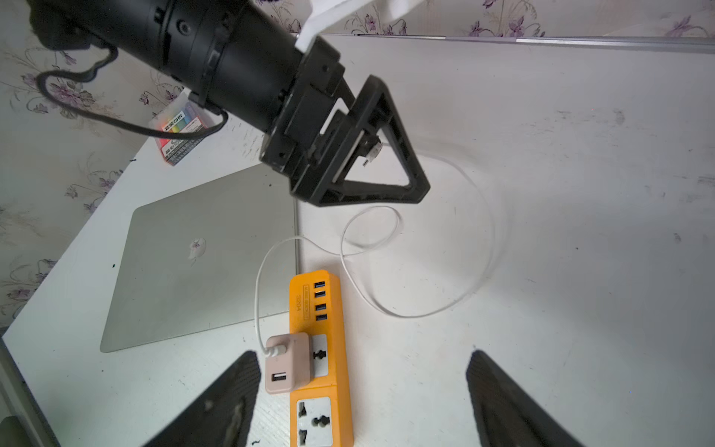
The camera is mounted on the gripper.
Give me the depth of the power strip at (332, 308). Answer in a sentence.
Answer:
The power strip at (332, 308) sits about 26.5 cm away.
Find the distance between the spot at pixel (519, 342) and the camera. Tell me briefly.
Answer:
Looks like 23.9 cm.
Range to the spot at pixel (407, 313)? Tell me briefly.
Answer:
Looks like 27.2 cm.
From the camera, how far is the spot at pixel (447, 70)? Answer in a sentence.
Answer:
The spot at pixel (447, 70) sits about 37.9 cm away.
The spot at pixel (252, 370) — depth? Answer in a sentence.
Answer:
I'd say 9.3 cm.
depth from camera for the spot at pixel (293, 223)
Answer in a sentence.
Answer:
The spot at pixel (293, 223) sits about 34.5 cm away.
